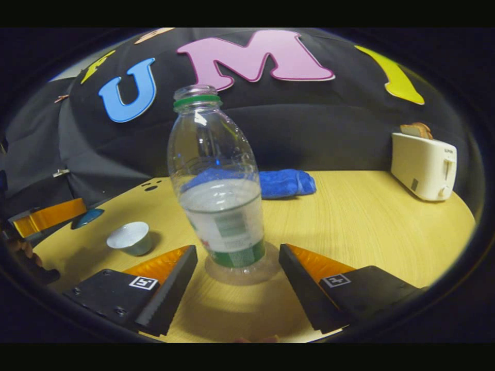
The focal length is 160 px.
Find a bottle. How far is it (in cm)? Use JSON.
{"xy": [211, 161], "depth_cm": 10.0}
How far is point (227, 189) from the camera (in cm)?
10.7
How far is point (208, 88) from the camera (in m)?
0.090
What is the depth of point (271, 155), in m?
0.461
